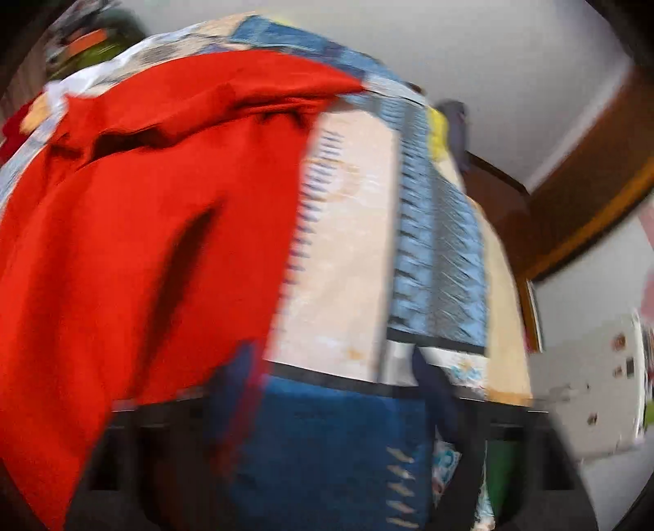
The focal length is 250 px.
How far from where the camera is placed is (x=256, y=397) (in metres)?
0.106

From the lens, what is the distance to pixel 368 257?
0.165m

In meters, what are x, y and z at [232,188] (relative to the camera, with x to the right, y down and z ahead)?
(-0.065, -0.059, 0.153)

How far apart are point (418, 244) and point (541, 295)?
1164 millimetres

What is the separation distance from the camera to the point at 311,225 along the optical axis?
0.170 m

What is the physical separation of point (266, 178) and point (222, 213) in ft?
0.154

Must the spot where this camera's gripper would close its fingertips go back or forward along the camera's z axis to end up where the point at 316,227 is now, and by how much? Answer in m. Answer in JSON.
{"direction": "forward", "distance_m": 0.040}

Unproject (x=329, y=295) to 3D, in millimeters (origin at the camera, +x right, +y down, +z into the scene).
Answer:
(0, 12, 147)

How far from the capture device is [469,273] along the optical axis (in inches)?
6.91

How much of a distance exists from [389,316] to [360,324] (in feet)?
0.066

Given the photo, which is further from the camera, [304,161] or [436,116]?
[436,116]

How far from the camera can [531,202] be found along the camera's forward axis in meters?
1.466

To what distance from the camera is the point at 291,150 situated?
0.634 feet

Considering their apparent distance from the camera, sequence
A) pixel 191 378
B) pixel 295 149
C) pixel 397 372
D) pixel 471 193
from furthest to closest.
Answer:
1. pixel 471 193
2. pixel 295 149
3. pixel 397 372
4. pixel 191 378

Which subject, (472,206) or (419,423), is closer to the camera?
(419,423)

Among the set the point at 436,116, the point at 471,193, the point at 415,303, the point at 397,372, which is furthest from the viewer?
the point at 471,193

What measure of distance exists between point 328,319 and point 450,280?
3.78 inches

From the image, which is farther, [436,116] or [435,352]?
[436,116]

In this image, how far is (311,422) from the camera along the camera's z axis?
10.5 cm

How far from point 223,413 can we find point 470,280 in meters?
0.184

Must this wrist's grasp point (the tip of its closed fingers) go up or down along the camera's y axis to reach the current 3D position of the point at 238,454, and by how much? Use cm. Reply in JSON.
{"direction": "down", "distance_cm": 4.4}

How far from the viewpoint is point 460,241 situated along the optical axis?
0.187 metres

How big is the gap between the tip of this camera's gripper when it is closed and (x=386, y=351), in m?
0.034

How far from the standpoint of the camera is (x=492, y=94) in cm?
101.5

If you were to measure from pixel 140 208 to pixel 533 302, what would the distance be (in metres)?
1.334

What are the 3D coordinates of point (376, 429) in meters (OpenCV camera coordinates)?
(0.024, 0.080, 0.109)

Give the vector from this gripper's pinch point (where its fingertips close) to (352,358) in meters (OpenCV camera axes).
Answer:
(0.012, 0.009, 0.002)
